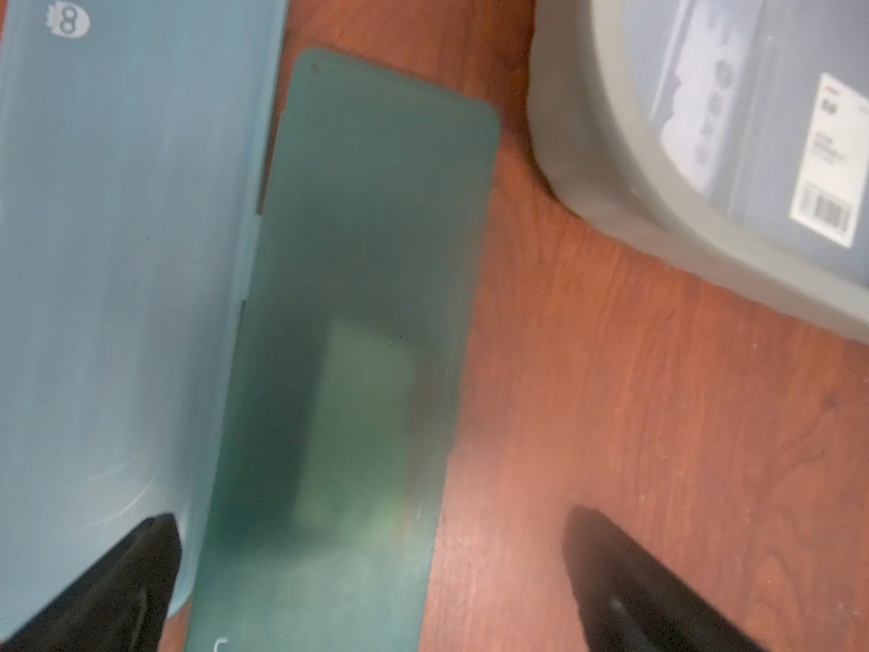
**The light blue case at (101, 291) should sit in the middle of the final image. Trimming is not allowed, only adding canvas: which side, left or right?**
left

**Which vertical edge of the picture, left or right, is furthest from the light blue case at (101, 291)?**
right

